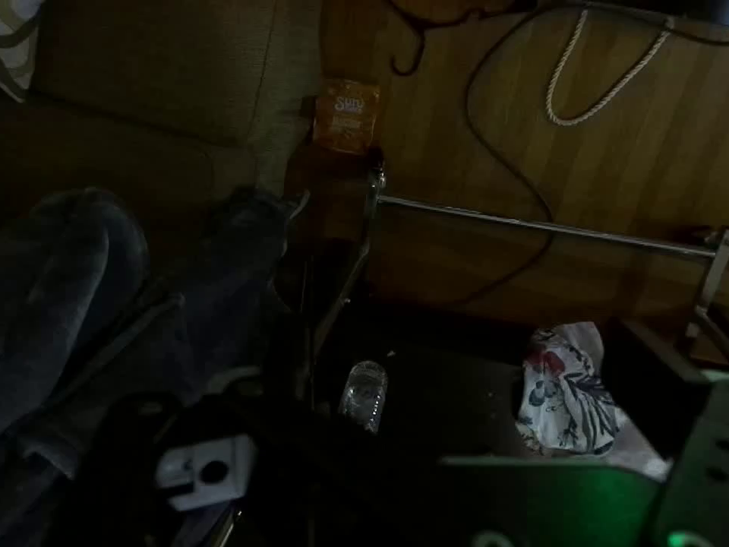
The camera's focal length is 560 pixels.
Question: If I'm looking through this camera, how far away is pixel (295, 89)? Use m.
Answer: 1.048 m.

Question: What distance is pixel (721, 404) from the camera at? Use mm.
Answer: 116 mm.

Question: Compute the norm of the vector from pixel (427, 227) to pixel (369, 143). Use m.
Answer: 0.231 m.

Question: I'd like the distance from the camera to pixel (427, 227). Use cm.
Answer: 127.9 cm.

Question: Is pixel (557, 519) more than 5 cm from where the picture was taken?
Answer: Yes.

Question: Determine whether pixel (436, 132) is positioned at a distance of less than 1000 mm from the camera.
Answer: No.

